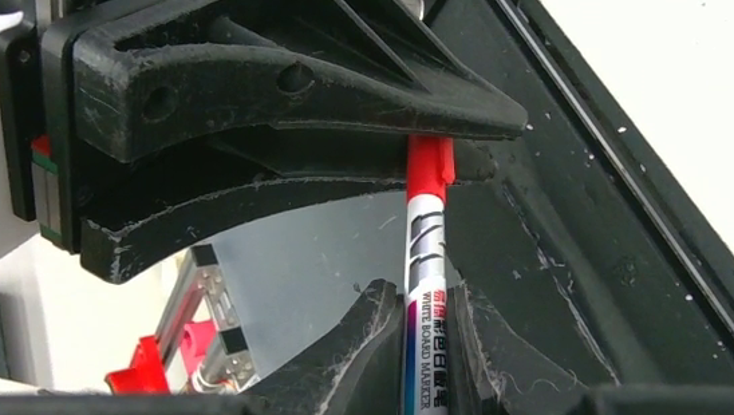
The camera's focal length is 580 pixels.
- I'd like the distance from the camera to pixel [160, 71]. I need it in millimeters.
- about 113 millimeters
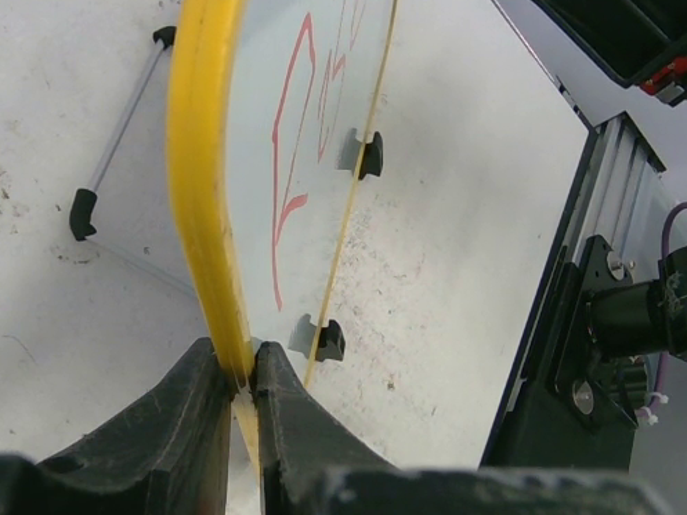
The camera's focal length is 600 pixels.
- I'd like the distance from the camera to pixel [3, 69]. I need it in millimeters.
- about 283 millimeters
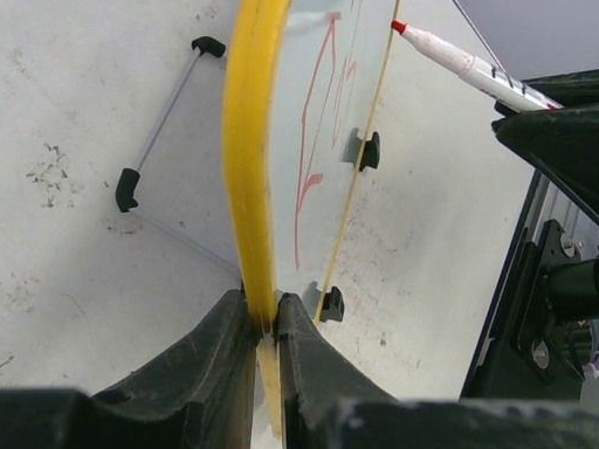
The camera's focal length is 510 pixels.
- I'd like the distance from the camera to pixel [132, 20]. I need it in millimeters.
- about 338 millimeters
